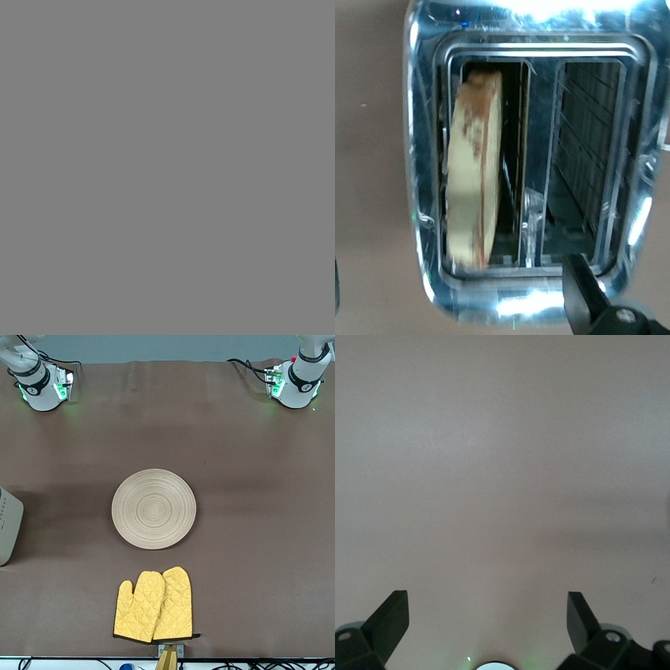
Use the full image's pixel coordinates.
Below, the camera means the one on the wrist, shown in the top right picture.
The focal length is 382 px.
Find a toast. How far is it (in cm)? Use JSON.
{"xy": [475, 171], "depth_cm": 18.2}
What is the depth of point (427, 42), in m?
0.197
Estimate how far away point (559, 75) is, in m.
0.206
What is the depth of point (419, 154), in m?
0.220
